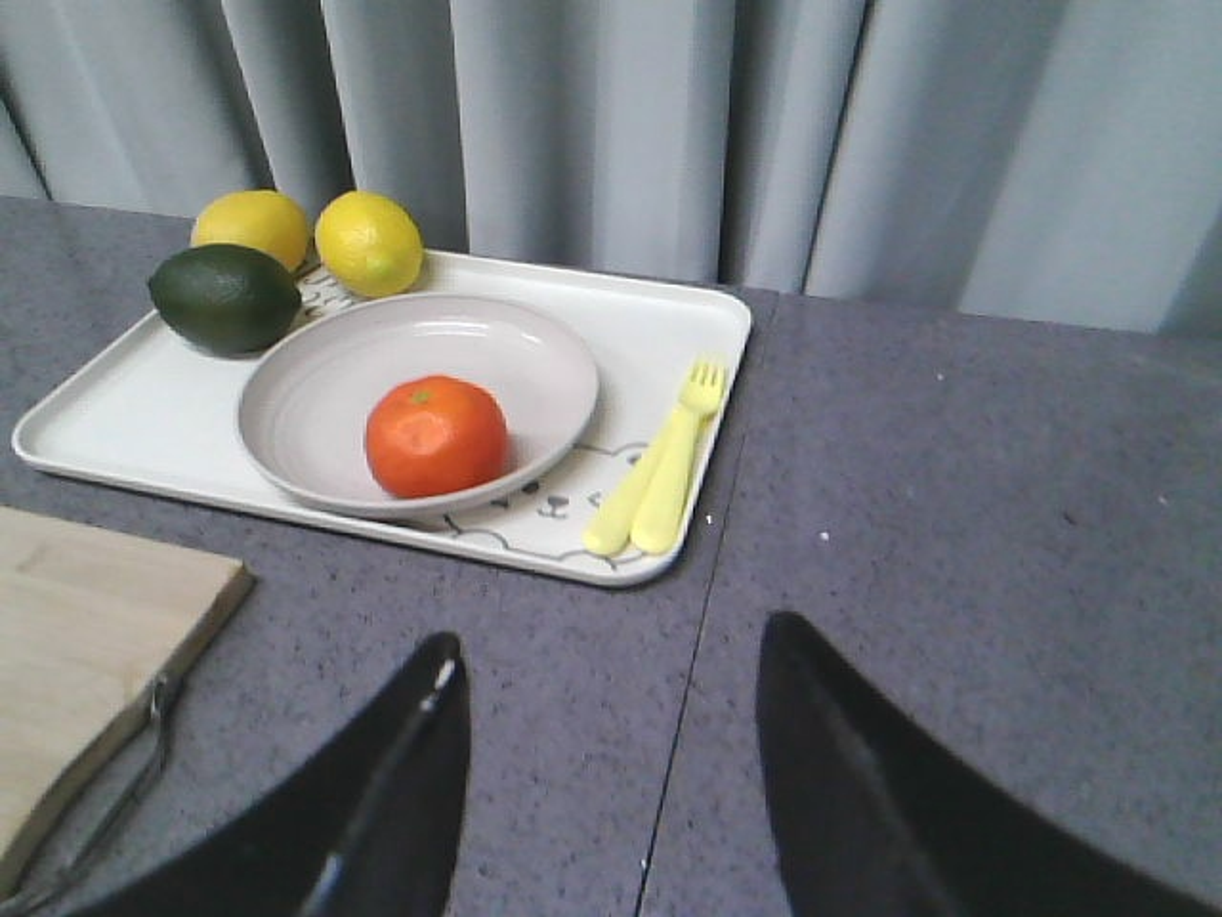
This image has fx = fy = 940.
**Question:** Would the lemon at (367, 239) be cut away before the middle if you cropped the photo bit by bit from its left side?
**Answer:** yes

**Question:** Say the plate at (312, 392) is blown rightward. Does it drift toward the edge or the middle of the image?
**Answer:** the middle

**Question:** Say someone nudges the lemon straight toward the middle of the picture. Would it slide left or right?
**Answer:** right

**Question:** With a gradient filter shading the lower part of the frame, which of the lemon or the orange at (434, 430) receives heavier shading?
**Answer:** the orange

**Question:** Which side edge, right or left, could the plate at (312, 392) reach with the shorter sideways trip?
**Answer:** left

